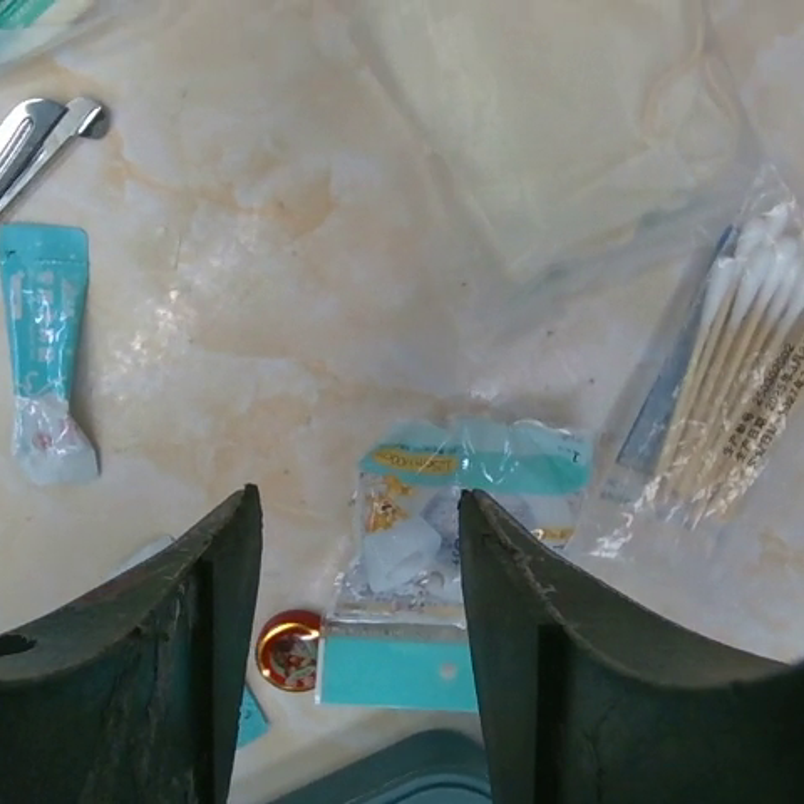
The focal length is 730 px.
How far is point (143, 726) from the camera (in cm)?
6.9
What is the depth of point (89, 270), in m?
0.207
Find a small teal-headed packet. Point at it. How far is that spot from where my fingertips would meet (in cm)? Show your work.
Where the fingertips would meet: at (359, 507), depth ~ 14.9 cm
Small teal-headed packet: at (41, 250), depth ~ 20.3 cm
Forward = object depth - fingertip depth = 20.3 - 14.9 = 5.4 cm
Right of the fingertips ~ -9.1 cm
Down from the fingertips ~ -6.5 cm
Straight-line distance = sqrt(forward**2 + right**2 + down**2) = sqrt(5.4**2 + (-9.1)**2 + (-6.5)**2) = 12.4 cm
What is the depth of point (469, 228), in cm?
20.5
